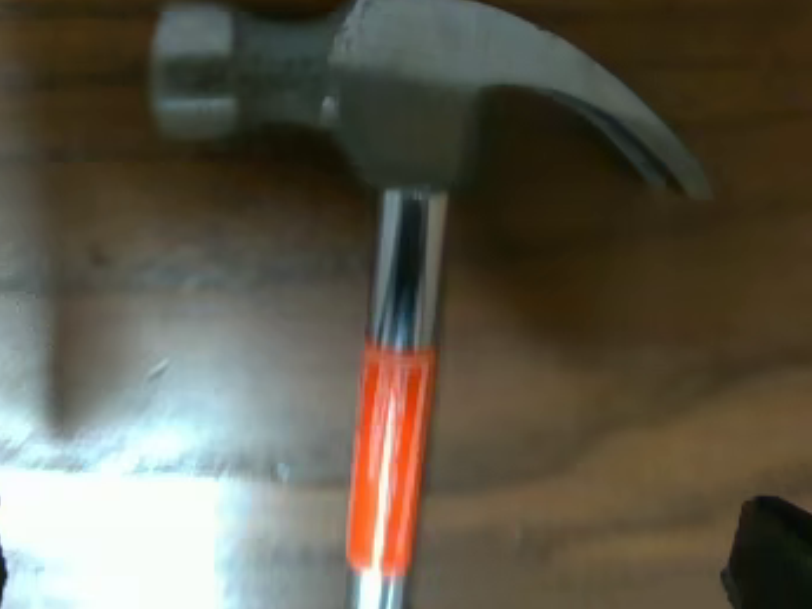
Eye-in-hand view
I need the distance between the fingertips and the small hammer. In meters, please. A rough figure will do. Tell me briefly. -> 0.06 m from the fingertips.
